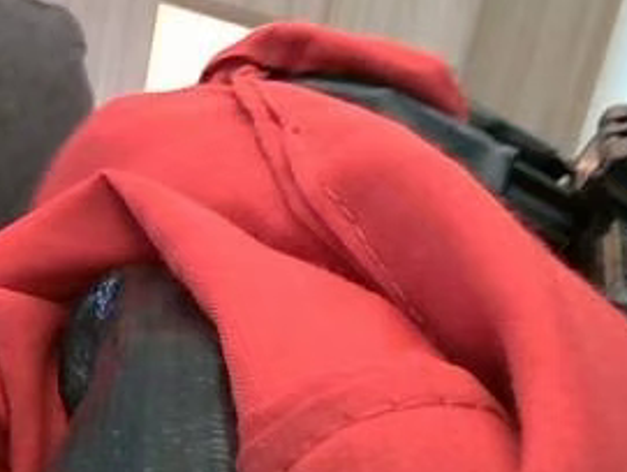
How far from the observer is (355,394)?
0.060 meters

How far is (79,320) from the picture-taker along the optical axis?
0.298 feet

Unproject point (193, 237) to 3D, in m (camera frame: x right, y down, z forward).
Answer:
(-0.011, 0.000, 0.081)

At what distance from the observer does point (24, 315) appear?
9.2 centimetres

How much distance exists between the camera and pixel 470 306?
7.0 centimetres

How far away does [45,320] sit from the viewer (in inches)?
3.65

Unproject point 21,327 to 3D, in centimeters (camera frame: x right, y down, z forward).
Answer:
(-2.9, 0.9, 9.1)

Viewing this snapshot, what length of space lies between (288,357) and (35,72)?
65.3 centimetres

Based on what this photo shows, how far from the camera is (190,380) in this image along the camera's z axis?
6.5 centimetres

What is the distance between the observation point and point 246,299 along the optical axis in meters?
0.070

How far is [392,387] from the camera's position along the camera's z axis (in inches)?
2.42

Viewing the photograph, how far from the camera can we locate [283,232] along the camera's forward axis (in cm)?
8.9

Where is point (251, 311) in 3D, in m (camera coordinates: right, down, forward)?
(-0.005, 0.005, 0.069)
